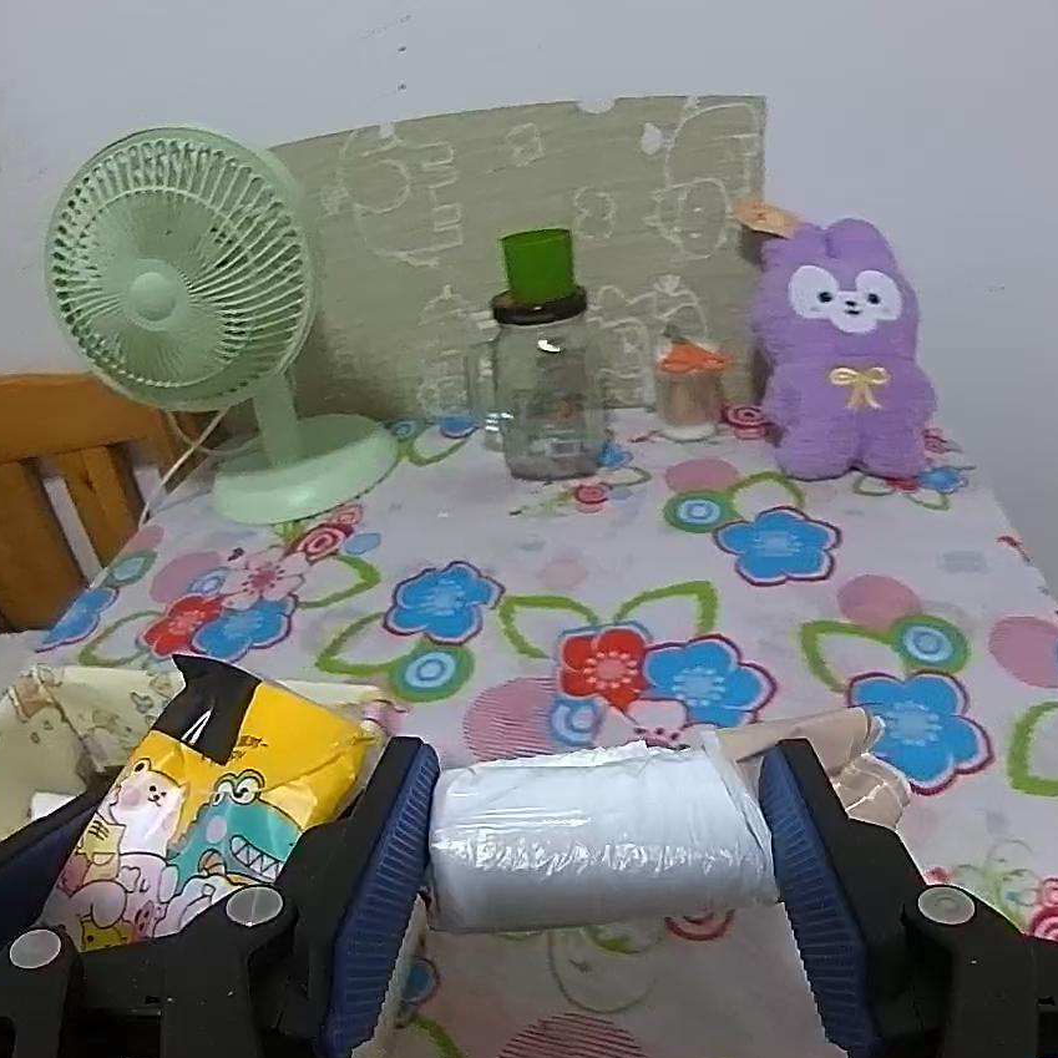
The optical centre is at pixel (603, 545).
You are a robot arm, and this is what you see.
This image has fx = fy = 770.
Identify the green desk fan and give its position relative to the camera as x, y, z in meters, using the axes x right, y down, z forward.
(-0.268, -0.186, 0.415)
How is the purple plush bunny positioned relative to the camera? Give its x, y, z in meters, where the axes are x right, y down, z forward.
(0.184, -0.121, 0.530)
Measured from the camera, what are the coordinates of the green lid along x right, y down, z forward? Please use meters.
(-0.046, -0.212, 0.502)
